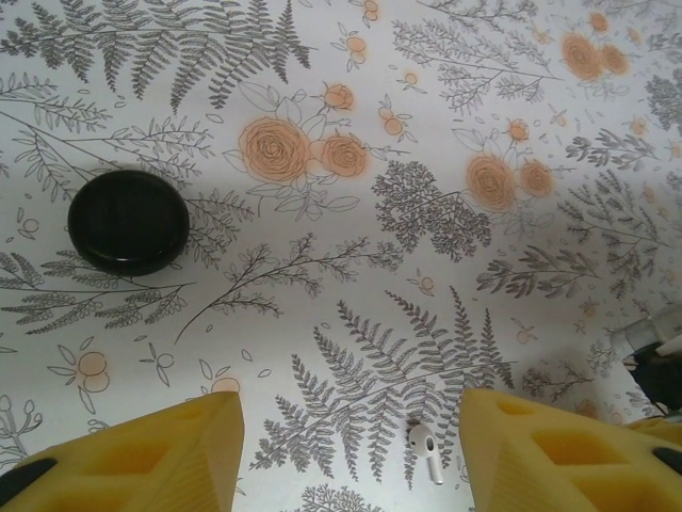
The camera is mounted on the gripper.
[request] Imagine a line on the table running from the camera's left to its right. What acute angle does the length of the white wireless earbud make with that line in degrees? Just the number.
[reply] 55
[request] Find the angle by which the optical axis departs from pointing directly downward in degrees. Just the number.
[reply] 24
